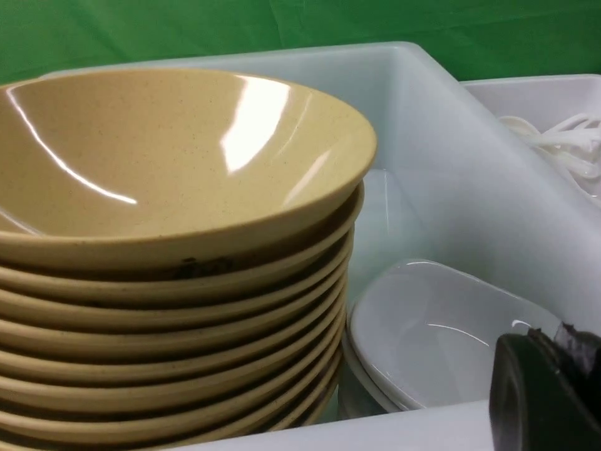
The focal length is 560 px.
Q1. Which sits further from the lens, point column 99, row 64 or point column 223, row 210?
A1. Point column 99, row 64

Q2. Tell me the distance from the viewpoint to point column 369, row 42.
A2. 65.3 cm

Q3. Give the depth of point column 535, row 319 relative to the camera.
A3. 34.1 cm

Q4. Nearer to camera: point column 488, row 188, or point column 104, row 60?
A4. Point column 488, row 188

Q5. How far back from the lens is point column 143, row 248?
A5. 19.5 cm

Q6. Measure point column 535, row 319 to point column 369, row 42, straight line.
A6. 41.8 cm

Q7. need distance point column 143, row 248 to point column 104, row 60
A7. 51.7 cm

